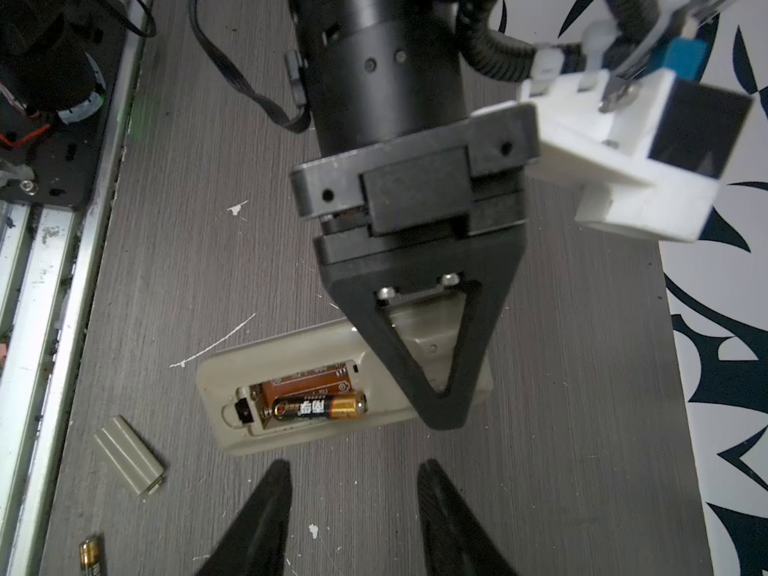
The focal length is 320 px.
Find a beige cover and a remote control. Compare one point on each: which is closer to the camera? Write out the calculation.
Beige cover: at (128, 461), depth: about 24.6 cm
Remote control: at (296, 349), depth: about 14.1 cm
Depths: 14.1 < 24.6
Answer: remote control
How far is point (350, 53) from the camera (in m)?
0.098
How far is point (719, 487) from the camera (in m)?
0.431
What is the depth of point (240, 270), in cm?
30.4
